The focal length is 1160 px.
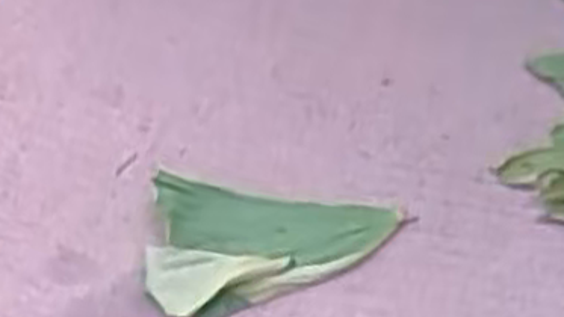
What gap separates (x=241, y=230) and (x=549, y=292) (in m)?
0.29

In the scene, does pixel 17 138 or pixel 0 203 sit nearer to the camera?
pixel 0 203

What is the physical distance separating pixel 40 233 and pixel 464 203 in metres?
0.42

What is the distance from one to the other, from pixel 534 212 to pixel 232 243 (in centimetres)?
30.0

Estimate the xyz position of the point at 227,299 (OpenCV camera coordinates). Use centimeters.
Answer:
(-4.7, 12.3, 99.9)

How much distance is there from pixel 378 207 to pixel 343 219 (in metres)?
0.04

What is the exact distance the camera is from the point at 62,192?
3.892 feet

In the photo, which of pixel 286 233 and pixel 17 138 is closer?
pixel 286 233

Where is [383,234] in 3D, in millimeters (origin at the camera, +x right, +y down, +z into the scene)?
(97, 73, 1108)

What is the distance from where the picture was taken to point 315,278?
3.453ft

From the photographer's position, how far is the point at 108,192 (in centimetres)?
116.3

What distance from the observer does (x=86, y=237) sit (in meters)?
1.10

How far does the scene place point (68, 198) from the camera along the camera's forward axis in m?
1.17

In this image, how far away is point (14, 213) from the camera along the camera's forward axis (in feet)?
3.72

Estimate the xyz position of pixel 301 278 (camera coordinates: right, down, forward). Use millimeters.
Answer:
(18, 109, 1049)

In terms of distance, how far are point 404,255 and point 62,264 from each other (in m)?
0.32

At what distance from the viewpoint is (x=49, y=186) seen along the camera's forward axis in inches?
46.94

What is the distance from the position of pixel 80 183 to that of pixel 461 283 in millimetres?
405

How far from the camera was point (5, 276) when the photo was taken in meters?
1.05

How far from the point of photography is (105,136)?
1.24m
